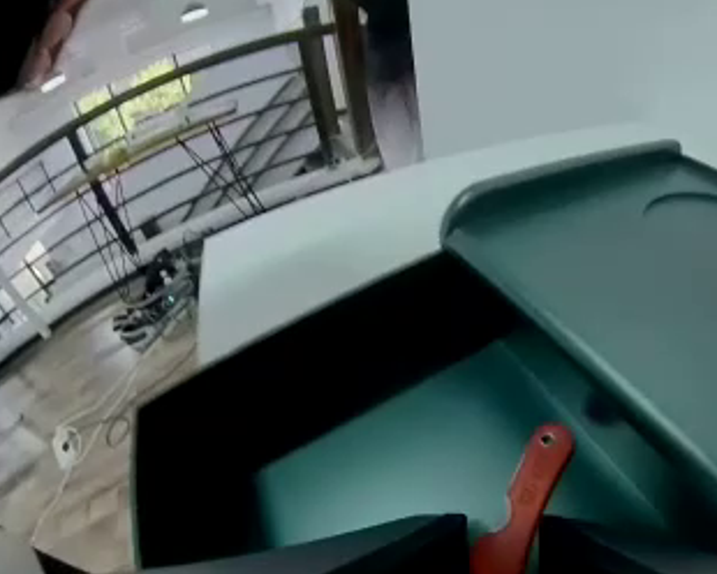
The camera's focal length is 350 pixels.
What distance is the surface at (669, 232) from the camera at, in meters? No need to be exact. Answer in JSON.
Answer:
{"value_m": 0.09}
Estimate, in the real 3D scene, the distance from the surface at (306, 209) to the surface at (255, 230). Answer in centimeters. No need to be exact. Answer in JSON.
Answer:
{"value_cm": 5}
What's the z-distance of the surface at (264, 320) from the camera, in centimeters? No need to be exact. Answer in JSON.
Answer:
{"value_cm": 22}
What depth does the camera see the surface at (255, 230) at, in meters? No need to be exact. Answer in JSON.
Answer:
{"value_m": 0.32}
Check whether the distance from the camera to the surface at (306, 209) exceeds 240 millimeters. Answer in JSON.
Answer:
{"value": true}
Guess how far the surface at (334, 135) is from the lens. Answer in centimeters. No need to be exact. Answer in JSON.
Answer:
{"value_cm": 238}
